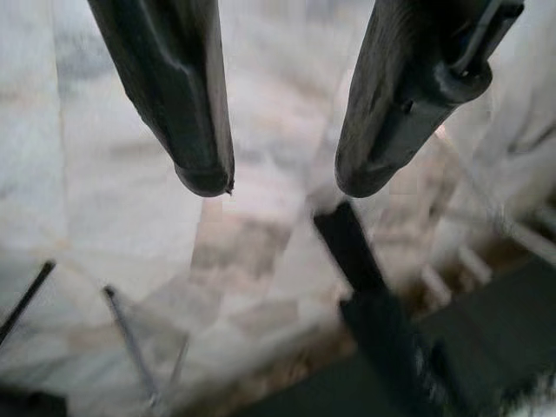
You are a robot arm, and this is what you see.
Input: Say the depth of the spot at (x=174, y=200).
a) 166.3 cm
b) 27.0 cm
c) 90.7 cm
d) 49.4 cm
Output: c
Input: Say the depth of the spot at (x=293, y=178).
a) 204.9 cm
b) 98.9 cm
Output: b
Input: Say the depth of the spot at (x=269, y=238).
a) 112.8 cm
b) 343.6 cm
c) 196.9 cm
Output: a
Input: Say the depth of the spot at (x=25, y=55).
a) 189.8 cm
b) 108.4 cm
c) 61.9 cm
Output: c
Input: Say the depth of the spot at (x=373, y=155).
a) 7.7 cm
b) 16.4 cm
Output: a
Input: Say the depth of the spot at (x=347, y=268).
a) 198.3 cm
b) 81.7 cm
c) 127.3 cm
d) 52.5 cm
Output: b
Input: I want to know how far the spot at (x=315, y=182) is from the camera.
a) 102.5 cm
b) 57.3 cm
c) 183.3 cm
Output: a
